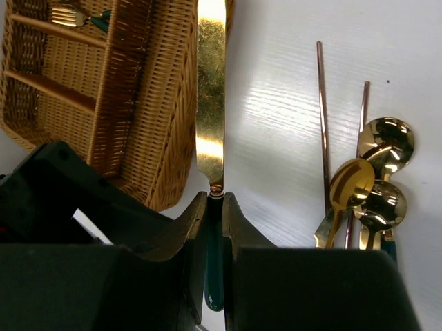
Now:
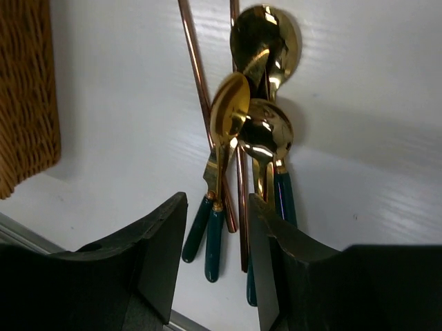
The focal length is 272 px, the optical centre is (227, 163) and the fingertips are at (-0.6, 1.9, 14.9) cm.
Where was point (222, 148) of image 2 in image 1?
[338, 213]
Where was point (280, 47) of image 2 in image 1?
[400, 146]
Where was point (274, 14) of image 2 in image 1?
[399, 124]
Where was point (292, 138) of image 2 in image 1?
[404, 213]
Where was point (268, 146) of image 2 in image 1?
[384, 216]
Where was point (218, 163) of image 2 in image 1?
[332, 225]
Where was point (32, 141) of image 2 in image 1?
[172, 184]
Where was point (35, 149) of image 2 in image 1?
[170, 192]
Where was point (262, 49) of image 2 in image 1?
[385, 145]
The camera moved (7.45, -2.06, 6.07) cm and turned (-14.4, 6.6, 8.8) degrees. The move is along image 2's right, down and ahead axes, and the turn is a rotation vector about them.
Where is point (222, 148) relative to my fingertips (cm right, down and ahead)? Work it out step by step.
Same point in image 1: (338, 213)
Lens distortion: small
With the camera's turn undone = (338, 213) rotated by (14.4, -6.6, -8.8) degrees = (303, 129)
Disparity in x = 303 − 222 = 81 px
Pixels from centre = 303 − 227 = 76 px
Depth = (focal length × move right − pixels from centre × move ahead) / disparity = (272 × 7.45 − 76 × 6.07) / 81 = (2026.4 − 461.32) / 81 = 1565.08 / 81 = 19.3 cm
Right of the camera = (x − centre x) × depth / focal length = (222 − 227) × 19.3 / 272 = -0.4 cm
Down from the camera = (y − centre y) × depth / focal length = (148 − 163) × 19.3 / 272 = -1.1 cm
Offset = (right, down, depth) − fingertips = (-0.4, -1.1, 19.3) − (-0.6, 1.9, 14.9) = (0.2, -3.0, 4.4) cm
Between the fingers? no
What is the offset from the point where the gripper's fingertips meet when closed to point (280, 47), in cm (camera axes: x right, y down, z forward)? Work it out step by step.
Same point in image 1: (400, 146)
Lens distortion: small
With the camera's turn undone = (400, 146) rotated by (14.4, -6.6, -8.8) degrees = (358, 54)
Disparity in x = 358 − 280 = 78 px
Pixels from centre = 358 − 227 = 131 px
Depth = (focal length × move right − pixels from centre × move ahead) / disparity = (272 × 7.45 − 131 × 6.07) / 78 = (2026.4 − 795.17) / 78 = 1231.23 / 78 = 15.8 cm
Right of the camera = (x − centre x) × depth / focal length = (280 − 227) × 15.8 / 272 = 3.1 cm
Down from the camera = (y − centre y) × depth / focal length = (47 − 163) × 15.8 / 272 = -6.7 cm
Offset = (right, down, depth) − fingertips = (3.1, -6.7, 15.8) − (-0.6, 1.9, 14.9) = (3.7, -8.6, 0.9) cm
Between the fingers? no
